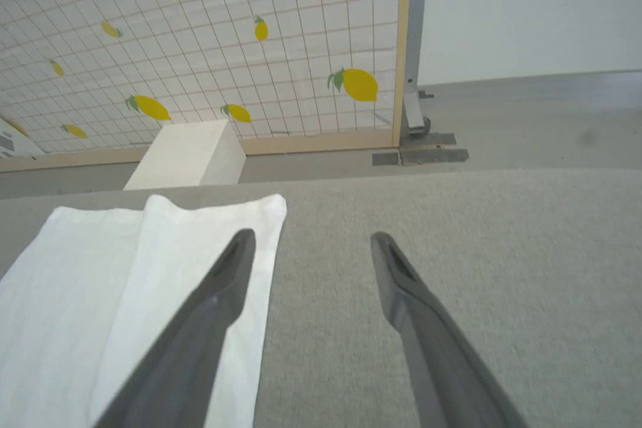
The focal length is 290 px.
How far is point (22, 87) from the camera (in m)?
0.84
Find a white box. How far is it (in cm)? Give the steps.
Location: (195, 156)
Edge pixels: (144, 156), (243, 151)
Size in pixels = √((243 - 144)² + (156 - 151)²) = 99 px
Actual size ≈ 27.8 cm
Depth = focal length · actual size / size in pixels = 290 · 27.8 / 99 = 81.4 cm
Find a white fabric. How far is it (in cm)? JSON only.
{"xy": [95, 287], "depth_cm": 27.8}
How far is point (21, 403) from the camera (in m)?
0.22
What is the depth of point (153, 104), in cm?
84.0
